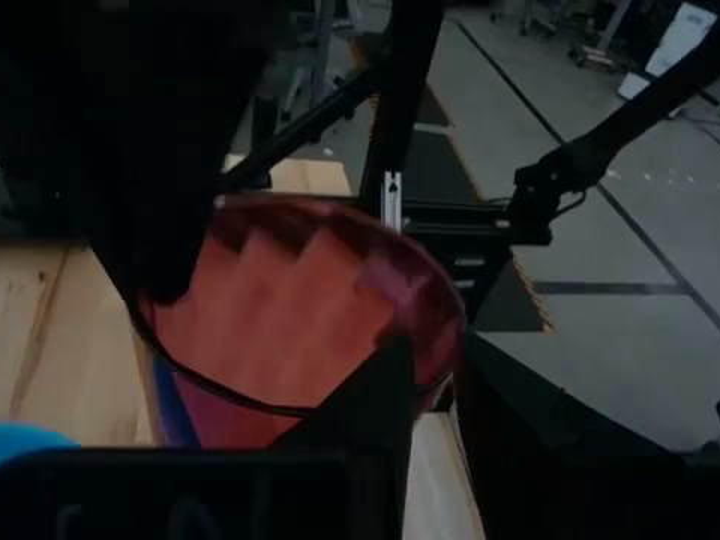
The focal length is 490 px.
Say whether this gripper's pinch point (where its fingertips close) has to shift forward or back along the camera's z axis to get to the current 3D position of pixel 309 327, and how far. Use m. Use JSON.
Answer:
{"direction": "forward", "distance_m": 0.076}

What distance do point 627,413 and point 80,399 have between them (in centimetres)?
165.2

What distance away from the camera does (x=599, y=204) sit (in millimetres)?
2606

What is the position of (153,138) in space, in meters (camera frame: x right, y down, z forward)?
(-0.051, -0.032, 0.123)

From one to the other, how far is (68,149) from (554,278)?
83.35 inches

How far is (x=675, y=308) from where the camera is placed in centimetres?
204.3

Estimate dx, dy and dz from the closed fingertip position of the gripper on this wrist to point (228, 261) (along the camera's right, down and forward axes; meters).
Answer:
(-0.062, -0.023, 0.058)

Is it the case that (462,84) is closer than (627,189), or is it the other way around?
(627,189)

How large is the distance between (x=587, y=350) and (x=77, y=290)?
1.699 meters

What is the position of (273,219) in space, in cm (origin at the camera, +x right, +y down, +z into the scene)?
(-2.9, -1.7, 17.1)

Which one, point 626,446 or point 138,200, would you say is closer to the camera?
point 626,446

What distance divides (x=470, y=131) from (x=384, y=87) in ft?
8.226

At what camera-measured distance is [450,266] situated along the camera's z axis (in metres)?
0.687

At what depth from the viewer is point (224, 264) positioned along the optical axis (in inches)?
6.54

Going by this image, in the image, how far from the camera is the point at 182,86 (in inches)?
4.56

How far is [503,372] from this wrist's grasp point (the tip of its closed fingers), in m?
0.029

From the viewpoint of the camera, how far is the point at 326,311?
18.3 cm

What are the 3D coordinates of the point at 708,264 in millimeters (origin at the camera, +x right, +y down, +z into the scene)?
(1789, -28, 2347)

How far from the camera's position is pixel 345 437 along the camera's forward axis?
62 millimetres

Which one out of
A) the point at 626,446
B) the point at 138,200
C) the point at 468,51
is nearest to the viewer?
the point at 626,446

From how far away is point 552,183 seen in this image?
2.072 feet

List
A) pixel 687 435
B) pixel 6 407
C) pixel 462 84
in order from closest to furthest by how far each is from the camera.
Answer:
pixel 6 407
pixel 687 435
pixel 462 84

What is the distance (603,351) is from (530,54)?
11.526 feet

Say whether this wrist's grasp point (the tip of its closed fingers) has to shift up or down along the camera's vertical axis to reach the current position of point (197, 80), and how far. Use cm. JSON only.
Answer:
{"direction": "up", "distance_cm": 6.4}

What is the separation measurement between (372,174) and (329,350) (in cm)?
42.8

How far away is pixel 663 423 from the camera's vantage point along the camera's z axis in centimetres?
155.1

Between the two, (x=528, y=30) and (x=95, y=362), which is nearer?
(x=95, y=362)
